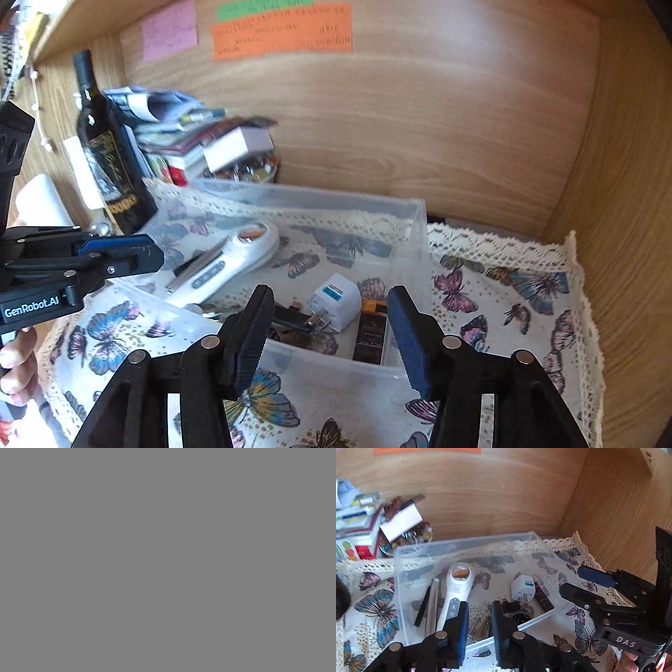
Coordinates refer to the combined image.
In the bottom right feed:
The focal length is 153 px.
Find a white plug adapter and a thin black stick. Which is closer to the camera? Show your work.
White plug adapter: pixel (522, 587), depth ~ 23.6 cm
Thin black stick: pixel (422, 608), depth ~ 20.8 cm
Comparison: 20.8 < 23.6
Closer: thin black stick
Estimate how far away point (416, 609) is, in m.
0.212
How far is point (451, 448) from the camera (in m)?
0.220
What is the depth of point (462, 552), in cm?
30.0
